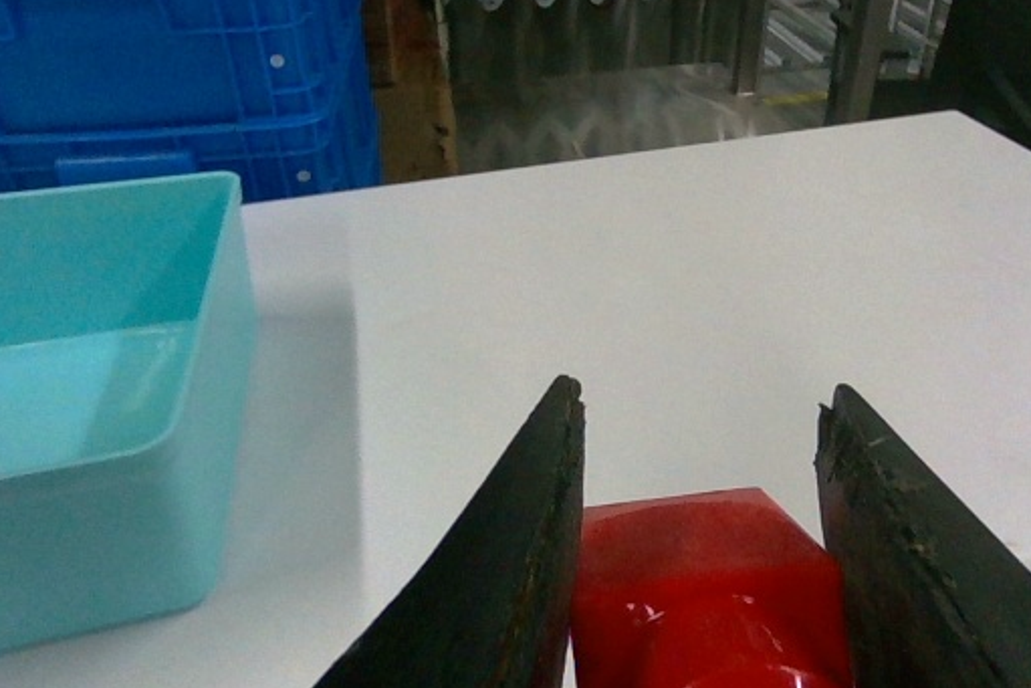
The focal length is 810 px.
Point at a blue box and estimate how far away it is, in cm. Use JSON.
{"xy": [99, 400], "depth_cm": 45.5}
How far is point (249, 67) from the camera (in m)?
0.66
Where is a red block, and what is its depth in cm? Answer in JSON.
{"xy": [709, 606], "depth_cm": 8.3}
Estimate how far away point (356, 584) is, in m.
0.37
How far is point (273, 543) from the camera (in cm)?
38.3
